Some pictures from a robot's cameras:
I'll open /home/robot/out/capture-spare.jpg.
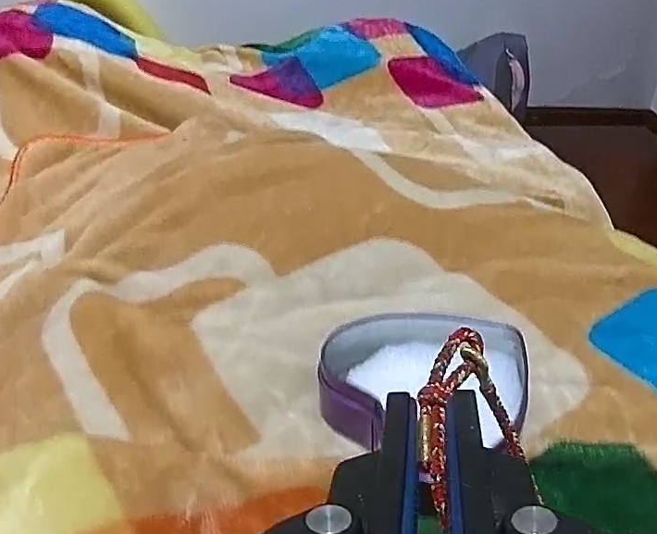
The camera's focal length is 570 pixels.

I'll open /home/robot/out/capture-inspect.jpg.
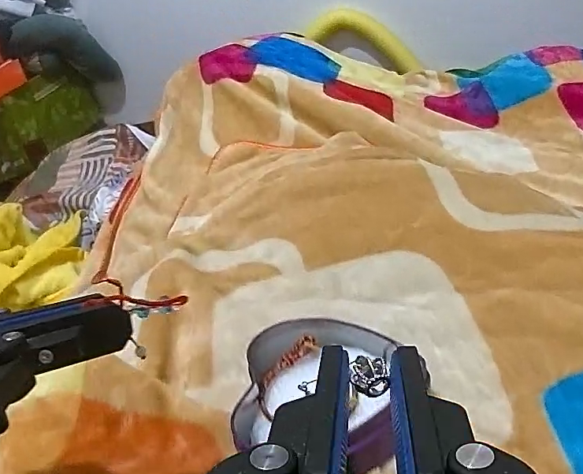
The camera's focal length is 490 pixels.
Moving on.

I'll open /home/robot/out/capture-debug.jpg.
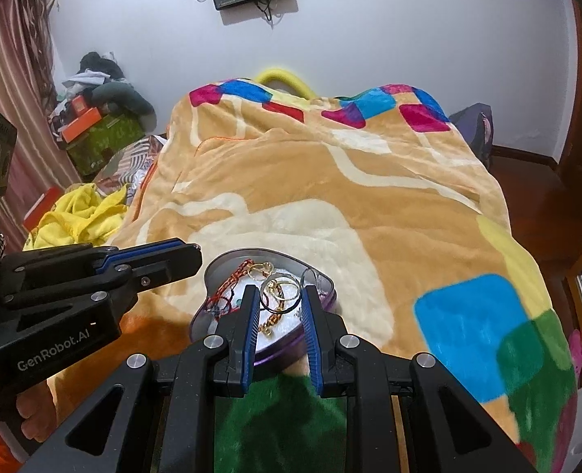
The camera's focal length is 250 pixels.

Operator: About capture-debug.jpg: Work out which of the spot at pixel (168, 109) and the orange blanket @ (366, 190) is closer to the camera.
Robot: orange blanket @ (366, 190)
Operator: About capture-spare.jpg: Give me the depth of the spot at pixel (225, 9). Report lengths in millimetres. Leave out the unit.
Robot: 1363
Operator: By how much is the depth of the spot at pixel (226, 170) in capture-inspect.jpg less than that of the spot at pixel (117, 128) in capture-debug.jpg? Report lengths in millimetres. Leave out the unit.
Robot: 661
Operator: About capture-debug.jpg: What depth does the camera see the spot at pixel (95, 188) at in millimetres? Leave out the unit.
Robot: 616
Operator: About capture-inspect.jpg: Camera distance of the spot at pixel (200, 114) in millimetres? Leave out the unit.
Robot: 688
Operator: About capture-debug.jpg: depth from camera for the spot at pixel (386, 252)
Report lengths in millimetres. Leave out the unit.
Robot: 205
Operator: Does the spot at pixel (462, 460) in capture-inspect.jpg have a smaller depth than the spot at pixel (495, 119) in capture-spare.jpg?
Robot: Yes.
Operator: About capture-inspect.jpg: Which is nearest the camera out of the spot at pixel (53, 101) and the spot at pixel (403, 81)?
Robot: spot at pixel (403, 81)
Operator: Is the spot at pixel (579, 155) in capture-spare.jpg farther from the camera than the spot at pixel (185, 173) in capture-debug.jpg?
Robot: Yes.
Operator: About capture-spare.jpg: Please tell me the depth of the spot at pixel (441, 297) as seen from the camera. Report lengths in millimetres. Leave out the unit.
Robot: 332
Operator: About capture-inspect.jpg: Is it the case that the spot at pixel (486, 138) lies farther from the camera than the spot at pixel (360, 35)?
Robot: No.
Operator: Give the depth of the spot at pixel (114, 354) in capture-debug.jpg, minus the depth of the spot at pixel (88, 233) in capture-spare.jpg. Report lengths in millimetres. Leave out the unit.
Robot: -217
